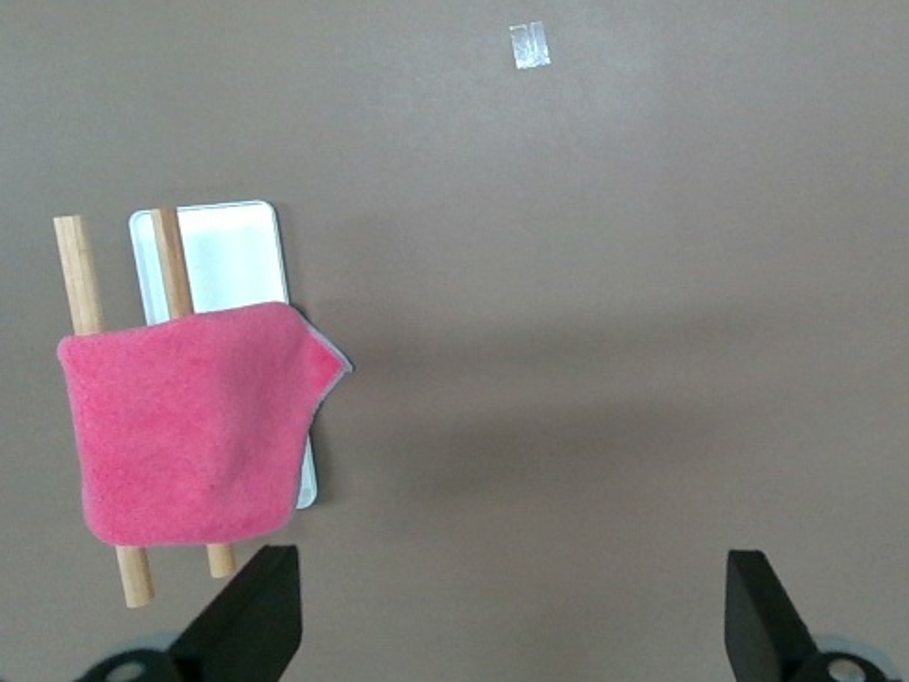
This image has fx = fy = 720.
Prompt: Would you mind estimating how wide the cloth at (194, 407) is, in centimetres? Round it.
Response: around 16 centimetres

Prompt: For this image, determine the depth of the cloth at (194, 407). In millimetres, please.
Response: around 442 millimetres

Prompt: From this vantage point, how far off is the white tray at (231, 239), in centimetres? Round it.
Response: around 54 centimetres

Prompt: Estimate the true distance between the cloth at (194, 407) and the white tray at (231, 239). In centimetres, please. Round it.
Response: around 15 centimetres

